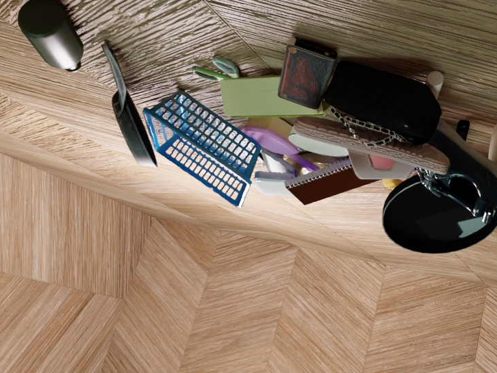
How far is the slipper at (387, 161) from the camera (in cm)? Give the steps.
Edge pixels: (369, 155), (409, 143)
Actual span across the view ≈ 7.9 cm
Span in the image = √((409 - 369)² + (155 - 143)²) = 42 px
Focal length ≈ 630 px
Depth = focal length · actual span / span in the image = 630 · 7.9 / 42 = 118.5 cm
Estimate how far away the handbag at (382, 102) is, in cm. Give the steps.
Edge pixels: (332, 75), (439, 122)
Actual span across the view ≈ 16.9 cm
Span in the image = √((439 - 332)² + (122 - 75)²) = 117 px
Depth = focal length · actual span / span in the image = 630 · 16.9 / 117 = 91.0 cm
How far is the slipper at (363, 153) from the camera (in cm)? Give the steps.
Edge pixels: (293, 128), (448, 168)
Actual span across the view ≈ 23.9 cm
Span in the image = √((448 - 293)² + (168 - 128)²) = 160 px
Depth = focal length · actual span / span in the image = 630 · 23.9 / 160 = 94.1 cm
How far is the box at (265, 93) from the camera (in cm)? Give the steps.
Edge pixels: (223, 104), (321, 104)
Actual span across the view ≈ 16.6 cm
Span in the image = 321 - 223 = 98 px
Depth = focal length · actual span / span in the image = 630 · 16.6 / 98 = 106.7 cm
